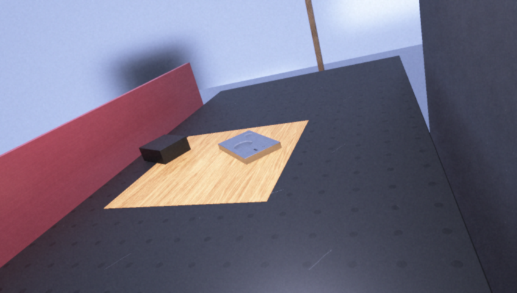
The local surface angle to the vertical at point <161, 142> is 90°.
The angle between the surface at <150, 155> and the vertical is 0°.
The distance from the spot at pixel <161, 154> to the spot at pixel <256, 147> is 27 centimetres.
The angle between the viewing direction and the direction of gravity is 69°.
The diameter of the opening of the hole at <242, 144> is 5 centimetres.
